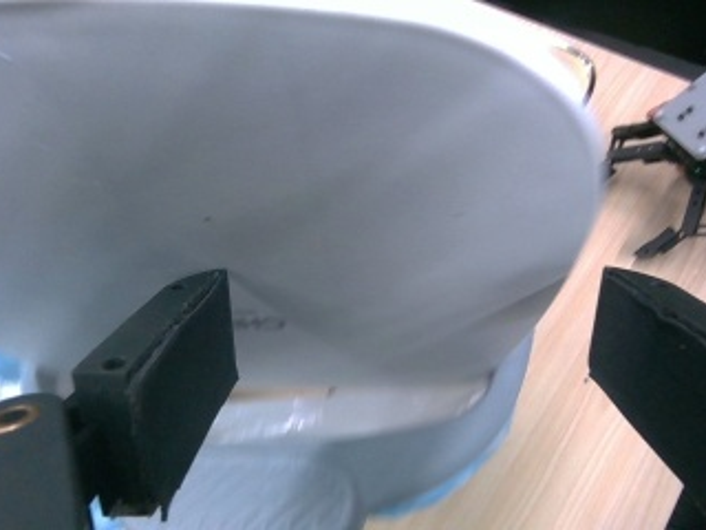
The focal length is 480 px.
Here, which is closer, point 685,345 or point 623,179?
point 685,345

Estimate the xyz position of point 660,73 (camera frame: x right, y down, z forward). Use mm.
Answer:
(375, -233, 569)

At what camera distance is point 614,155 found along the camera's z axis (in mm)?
452

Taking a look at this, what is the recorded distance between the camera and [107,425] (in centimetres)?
6.3

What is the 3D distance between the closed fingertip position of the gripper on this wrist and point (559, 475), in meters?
0.327

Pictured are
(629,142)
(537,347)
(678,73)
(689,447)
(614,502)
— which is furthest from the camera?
(678,73)

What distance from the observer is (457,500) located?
359 millimetres

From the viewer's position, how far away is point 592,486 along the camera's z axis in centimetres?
35.6

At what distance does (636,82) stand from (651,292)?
0.605 m

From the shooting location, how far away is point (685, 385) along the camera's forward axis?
0.071 metres

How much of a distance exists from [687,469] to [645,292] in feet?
0.095

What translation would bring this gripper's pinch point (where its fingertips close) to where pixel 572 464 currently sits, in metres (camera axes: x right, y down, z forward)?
(0.158, 0.147, 0.251)

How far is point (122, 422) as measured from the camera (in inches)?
2.47

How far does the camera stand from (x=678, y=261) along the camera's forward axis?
0.441 meters

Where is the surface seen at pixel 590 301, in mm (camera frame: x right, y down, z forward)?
(216, 33, 429)

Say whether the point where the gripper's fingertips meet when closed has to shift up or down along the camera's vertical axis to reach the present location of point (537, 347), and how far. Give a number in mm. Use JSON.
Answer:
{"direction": "down", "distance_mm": 65}

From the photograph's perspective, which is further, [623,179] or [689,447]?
[623,179]

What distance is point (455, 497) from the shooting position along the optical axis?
0.360 meters

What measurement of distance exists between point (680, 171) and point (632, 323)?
518mm

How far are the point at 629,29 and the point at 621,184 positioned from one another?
1.098 feet

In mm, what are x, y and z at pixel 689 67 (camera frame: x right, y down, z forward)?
(459, -269, 634)

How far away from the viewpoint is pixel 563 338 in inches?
16.31

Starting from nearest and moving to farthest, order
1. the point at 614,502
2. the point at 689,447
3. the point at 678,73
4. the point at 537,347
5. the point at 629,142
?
the point at 689,447, the point at 614,502, the point at 537,347, the point at 629,142, the point at 678,73

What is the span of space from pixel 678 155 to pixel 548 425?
264 mm

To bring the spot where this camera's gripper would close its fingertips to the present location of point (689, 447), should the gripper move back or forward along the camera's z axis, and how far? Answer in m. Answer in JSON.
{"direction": "back", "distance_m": 0.043}

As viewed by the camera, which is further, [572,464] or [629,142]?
[629,142]
